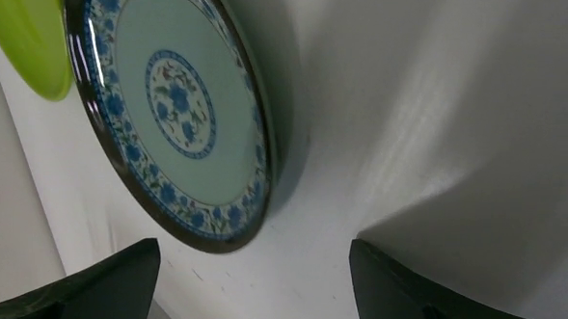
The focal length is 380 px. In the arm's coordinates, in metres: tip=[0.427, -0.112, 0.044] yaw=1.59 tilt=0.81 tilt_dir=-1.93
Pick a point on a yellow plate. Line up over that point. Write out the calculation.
Yellow plate: at (20, 2)
Spot straight below the gripper: (297, 219)
Offset right in the image ≈ -0.253 m
Offset up in the image ≈ 0.066 m
Image right, in the arm's axes = (cos(yaw), sin(yaw)) = (cos(1.59), sin(1.59)) = (-0.019, 1.000)
Image up, in the arm's axes = (-sin(yaw), cos(yaw)) = (-1.000, -0.019)
Move = offset right · image right + offset up · image up = -0.253 · (-0.019, 1.000) + 0.066 · (-1.000, -0.019) = (-0.061, -0.254) m
Target = tip + move = (0.427, -0.112) + (-0.061, -0.254) = (0.366, -0.366) m
Distance to move = √((-0.061)² + (-0.254)²) = 0.261 m
Lined up already (within 0.02 m)? 0.261 ≥ 0.02, so no
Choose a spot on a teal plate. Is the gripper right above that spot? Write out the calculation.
Teal plate: at (168, 84)
Spot straight below the gripper: (297, 219)
Offset right in the image ≈ -0.078 m
Offset up in the image ≈ 0.044 m
Image right, in the arm's axes = (cos(yaw), sin(yaw)) = (cos(1.59), sin(1.59)) = (-0.019, 1.000)
Image up, in the arm's axes = (-sin(yaw), cos(yaw)) = (-1.000, -0.019)
Move = offset right · image right + offset up · image up = -0.078 · (-0.019, 1.000) + 0.044 · (-1.000, -0.019) = (-0.043, -0.079) m
Target = tip + move = (0.427, -0.112) + (-0.043, -0.079) = (0.384, -0.191) m
Distance to move = √((-0.043)² + (-0.079)²) = 0.090 m
Lined up (within 0.02 m)? 0.090 ≥ 0.02, so no
